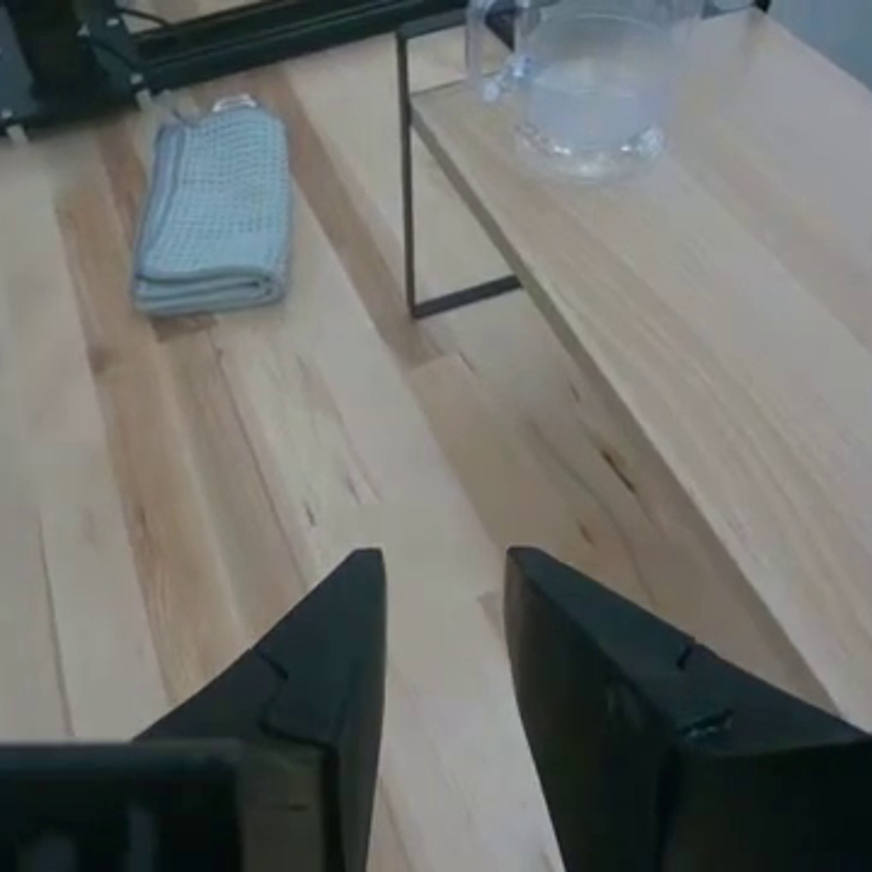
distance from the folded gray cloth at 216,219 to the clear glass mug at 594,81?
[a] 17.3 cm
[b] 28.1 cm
[b] 28.1 cm
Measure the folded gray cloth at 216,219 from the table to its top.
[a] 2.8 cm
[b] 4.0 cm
[a] 2.8 cm
